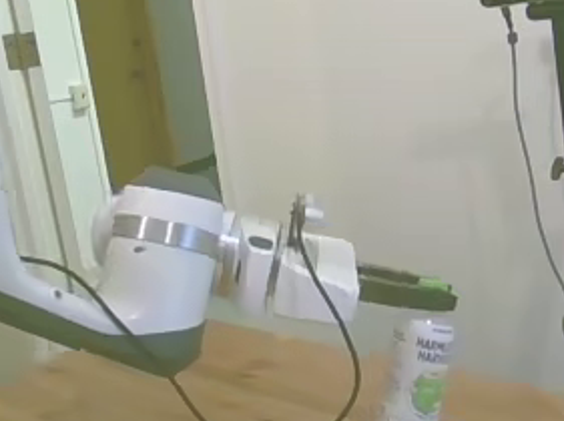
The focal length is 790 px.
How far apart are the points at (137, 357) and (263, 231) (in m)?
0.18
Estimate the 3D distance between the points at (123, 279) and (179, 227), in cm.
6.3
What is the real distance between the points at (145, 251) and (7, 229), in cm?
12.9
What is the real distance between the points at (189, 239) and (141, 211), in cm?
4.7
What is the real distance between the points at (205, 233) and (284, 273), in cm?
7.9
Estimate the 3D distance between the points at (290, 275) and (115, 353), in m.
0.16
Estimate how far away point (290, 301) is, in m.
0.70
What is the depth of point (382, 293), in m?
0.76
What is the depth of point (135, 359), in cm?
64.3
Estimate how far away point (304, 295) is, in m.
0.69
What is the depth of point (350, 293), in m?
0.69
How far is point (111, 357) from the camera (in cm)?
64.0
